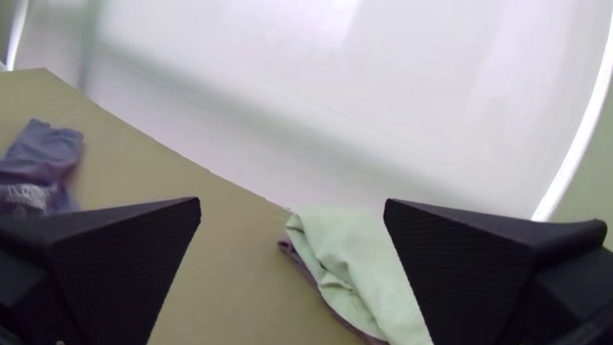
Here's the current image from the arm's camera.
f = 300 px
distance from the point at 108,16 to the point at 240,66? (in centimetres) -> Best guess: 44.5 centimetres.
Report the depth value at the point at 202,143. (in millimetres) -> I'd estimate 674 millimetres.
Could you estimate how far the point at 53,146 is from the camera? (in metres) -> Roughly 0.369 metres.
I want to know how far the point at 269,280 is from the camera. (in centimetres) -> Looks like 39.7 centimetres.
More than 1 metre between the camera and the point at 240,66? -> Nope
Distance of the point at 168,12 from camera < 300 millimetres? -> Nope
